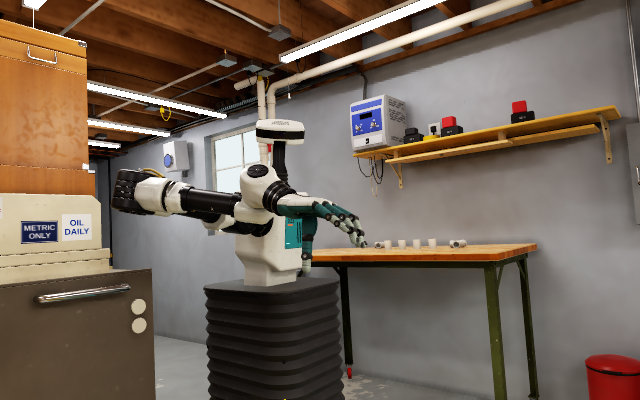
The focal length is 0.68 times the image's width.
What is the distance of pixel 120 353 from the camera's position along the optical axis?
1322mm

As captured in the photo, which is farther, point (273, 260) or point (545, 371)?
point (545, 371)

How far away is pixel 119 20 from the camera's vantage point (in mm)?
2697

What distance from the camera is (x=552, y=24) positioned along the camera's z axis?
2.489m

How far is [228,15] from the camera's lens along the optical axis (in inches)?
111.91

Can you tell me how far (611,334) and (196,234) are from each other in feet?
11.953

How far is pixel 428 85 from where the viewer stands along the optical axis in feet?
9.715

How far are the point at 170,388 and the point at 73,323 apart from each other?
2.262 meters

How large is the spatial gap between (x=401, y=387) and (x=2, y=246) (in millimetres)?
2554

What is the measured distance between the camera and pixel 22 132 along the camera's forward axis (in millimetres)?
1215

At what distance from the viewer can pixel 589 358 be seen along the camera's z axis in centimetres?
217.6

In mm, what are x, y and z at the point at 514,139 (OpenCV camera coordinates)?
(1076, -335, 2427)

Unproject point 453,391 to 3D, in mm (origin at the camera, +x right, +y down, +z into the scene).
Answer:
(856, 1228, 2813)

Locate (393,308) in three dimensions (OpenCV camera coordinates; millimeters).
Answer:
(519, 767, 3099)

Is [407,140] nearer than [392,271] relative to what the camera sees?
Yes

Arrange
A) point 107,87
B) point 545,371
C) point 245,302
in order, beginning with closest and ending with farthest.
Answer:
point 245,302 < point 545,371 < point 107,87

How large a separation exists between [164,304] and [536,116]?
4187 mm

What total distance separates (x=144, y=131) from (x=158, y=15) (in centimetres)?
222.3

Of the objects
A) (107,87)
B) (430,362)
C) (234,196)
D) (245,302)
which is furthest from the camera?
(107,87)

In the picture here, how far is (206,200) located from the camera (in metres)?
0.924

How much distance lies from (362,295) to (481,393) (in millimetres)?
1005

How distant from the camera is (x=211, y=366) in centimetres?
138.9

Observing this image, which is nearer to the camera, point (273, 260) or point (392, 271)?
point (273, 260)
